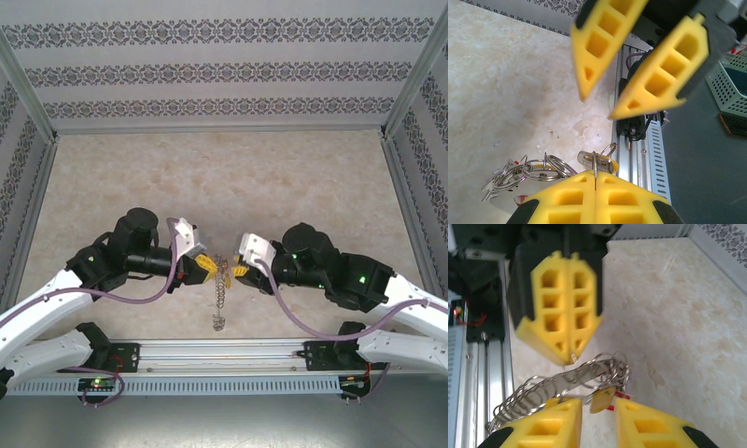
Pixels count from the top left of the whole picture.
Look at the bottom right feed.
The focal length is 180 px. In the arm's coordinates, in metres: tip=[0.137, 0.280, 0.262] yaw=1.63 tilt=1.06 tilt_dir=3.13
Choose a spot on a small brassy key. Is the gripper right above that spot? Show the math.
Small brassy key: at (602, 400)
Where the gripper would land: (578, 446)
Gap right in the picture ~ 0.010 m
Gap up in the picture ~ 0.017 m
Picture right, in the arm's axes = (cos(yaw), sin(yaw)) = (cos(1.63), sin(1.63)) = (-0.059, 0.998)
Picture up, in the arm's axes = (-sin(yaw), cos(yaw)) = (-0.998, -0.059)
Move = gap right * picture right + gap up * picture up = 0.010 * (-0.059, 0.998) + 0.017 * (-0.998, -0.059) = (-0.018, 0.009) m
Target = tip + move = (0.137, 0.280) + (-0.018, 0.009) = (0.119, 0.289) m
Length of the move = sqrt((-0.018)**2 + 0.009**2) = 0.02012 m
Lined up (within 0.02 m)? 0.02012 >= 0.02, so no
